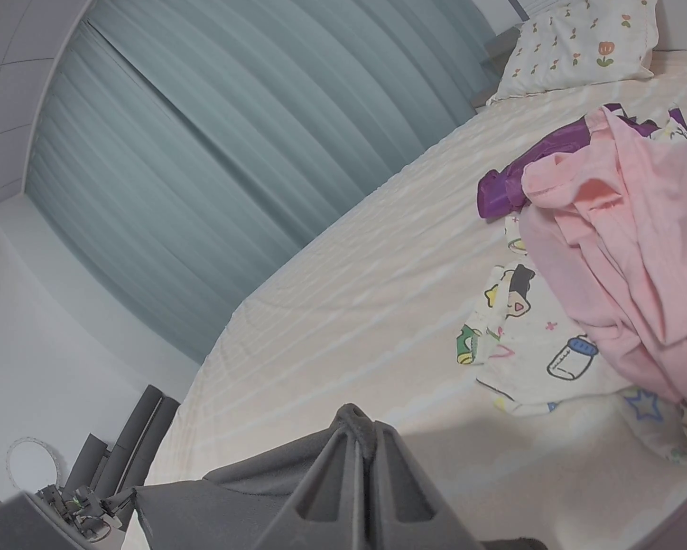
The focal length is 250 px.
1. From where this photo was taken, how far away is the spot at (x=150, y=252), in cm?
160.5 centimetres
2. What's the depth of the spot at (x=390, y=137) in this frame, in cm?
120.6 centimetres
3. At what distance from the camera does the spot at (x=374, y=366) appear, in cm?
27.4 centimetres
